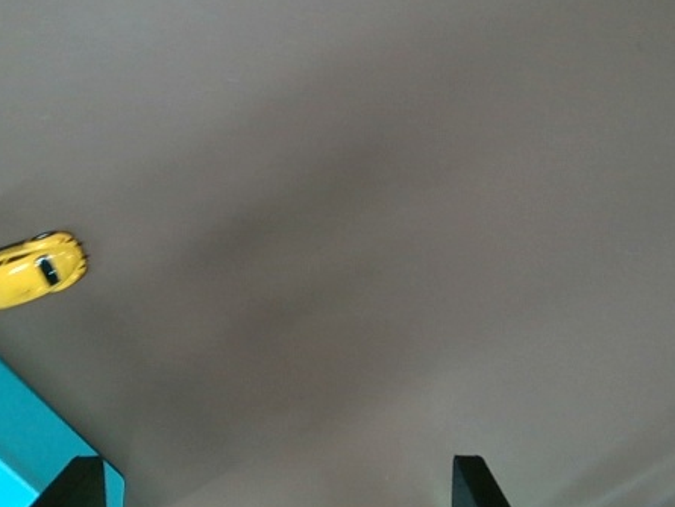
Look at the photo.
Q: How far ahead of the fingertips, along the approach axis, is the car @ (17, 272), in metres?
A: The approach depth from the fingertips to the car @ (17, 272) is about 0.296 m.
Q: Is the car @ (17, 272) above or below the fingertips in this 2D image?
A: In the 2D image, the car @ (17, 272) is above the fingertips.
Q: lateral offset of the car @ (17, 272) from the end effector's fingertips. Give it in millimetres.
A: The left-right offset of the car @ (17, 272) with respect to the end effector is 225 mm left.
